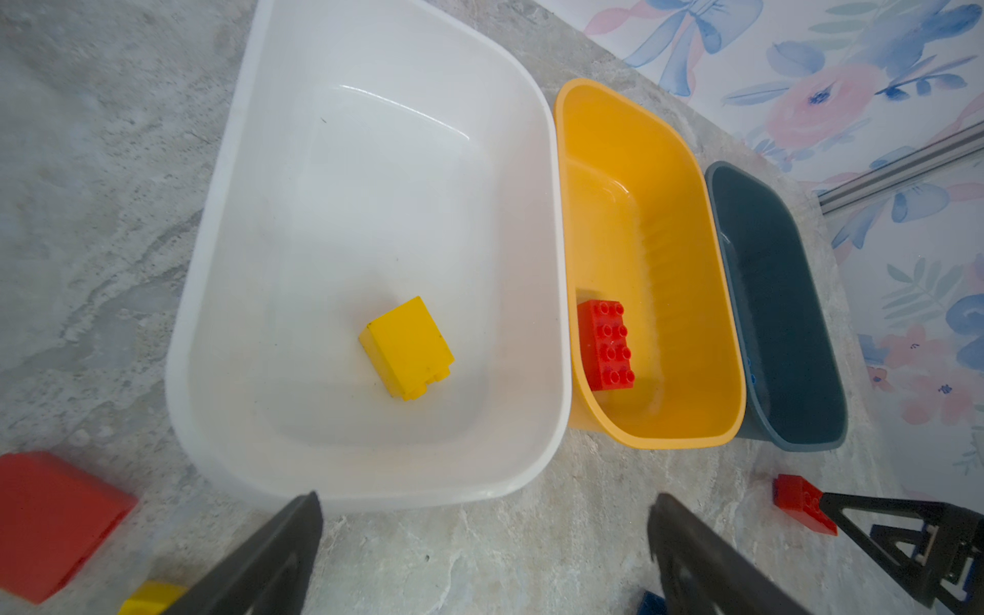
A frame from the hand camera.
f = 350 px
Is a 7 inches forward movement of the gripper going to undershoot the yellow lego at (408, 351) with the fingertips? Nope.
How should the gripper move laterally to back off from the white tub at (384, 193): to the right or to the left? Right.
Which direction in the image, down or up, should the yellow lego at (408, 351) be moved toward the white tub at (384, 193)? Up.
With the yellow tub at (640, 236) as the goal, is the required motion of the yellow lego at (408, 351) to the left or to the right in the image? Right.
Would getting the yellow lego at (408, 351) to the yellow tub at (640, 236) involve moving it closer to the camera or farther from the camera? Farther.
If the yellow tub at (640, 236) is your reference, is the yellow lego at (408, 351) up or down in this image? Down.
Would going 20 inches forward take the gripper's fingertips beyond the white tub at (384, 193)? Yep.
